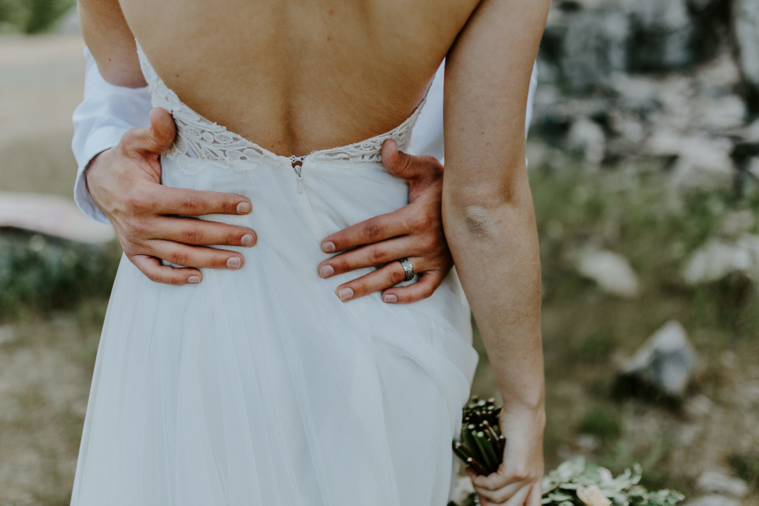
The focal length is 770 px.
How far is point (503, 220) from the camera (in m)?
0.740
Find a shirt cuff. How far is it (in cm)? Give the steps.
Pixel: (88, 155)
Edge pixels: (83, 212), (104, 126)
Apparent size = √((104 - 83)² + (212 - 126)²) = 89 px
Actual size ≈ 9.8 cm
Depth = focal length · actual size / apparent size = 770 · 9.8 / 89 = 84.8 cm
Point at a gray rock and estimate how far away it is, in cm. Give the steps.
Pixel: (664, 360)
Edge pixels: (646, 383), (686, 333)
Apparent size = √((686 - 646)² + (383 - 333)²) = 64 px
Actual size ≈ 14.3 cm
Depth = focal length · actual size / apparent size = 770 · 14.3 / 64 = 172.0 cm
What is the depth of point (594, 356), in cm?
185.5
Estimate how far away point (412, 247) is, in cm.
79.2
